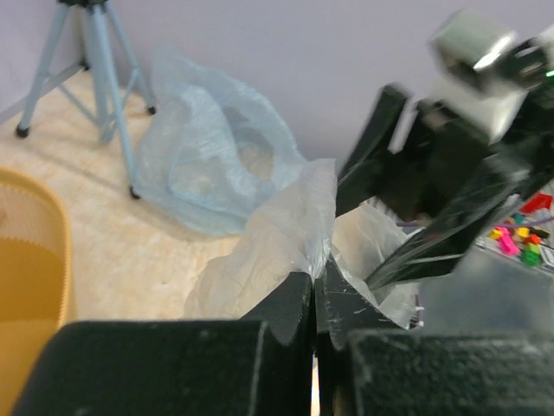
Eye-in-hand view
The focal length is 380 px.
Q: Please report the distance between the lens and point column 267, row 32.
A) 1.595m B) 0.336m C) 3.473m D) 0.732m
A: D)
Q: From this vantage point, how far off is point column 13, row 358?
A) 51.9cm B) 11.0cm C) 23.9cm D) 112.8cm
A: A)
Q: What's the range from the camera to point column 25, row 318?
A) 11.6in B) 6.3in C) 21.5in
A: C)
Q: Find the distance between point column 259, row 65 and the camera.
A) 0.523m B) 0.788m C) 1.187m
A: B)
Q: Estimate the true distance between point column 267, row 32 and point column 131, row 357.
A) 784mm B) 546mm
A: A)
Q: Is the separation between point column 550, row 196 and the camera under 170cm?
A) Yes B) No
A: A)
